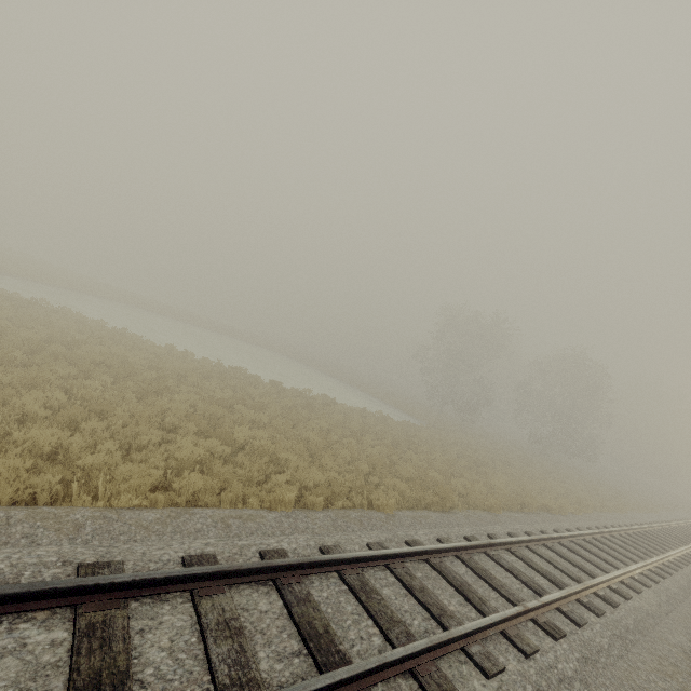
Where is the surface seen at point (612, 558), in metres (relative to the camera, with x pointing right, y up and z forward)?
(8.40, -6.70, 10.86)

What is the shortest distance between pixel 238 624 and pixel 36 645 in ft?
5.62

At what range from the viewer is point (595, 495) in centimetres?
2338

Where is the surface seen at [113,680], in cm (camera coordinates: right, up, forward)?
(-187, -270, 278)

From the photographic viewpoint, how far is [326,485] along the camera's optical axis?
9117 millimetres

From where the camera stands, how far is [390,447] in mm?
14156

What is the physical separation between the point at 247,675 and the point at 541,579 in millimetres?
7111

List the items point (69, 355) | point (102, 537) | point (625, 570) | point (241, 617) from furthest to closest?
point (69, 355), point (625, 570), point (102, 537), point (241, 617)

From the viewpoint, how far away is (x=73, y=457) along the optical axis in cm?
628

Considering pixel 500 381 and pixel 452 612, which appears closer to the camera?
pixel 452 612

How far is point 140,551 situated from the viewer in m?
4.27

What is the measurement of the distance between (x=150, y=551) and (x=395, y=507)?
6.44 meters

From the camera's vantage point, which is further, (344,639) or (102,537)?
(102,537)

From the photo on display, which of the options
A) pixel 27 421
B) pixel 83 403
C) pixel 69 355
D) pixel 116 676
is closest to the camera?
pixel 116 676

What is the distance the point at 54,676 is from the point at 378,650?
318 centimetres

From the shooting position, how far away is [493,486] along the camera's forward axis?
15.8 meters

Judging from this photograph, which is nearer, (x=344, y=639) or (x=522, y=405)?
(x=344, y=639)

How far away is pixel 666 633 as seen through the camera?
299 inches

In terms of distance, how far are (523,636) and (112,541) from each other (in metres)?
6.08
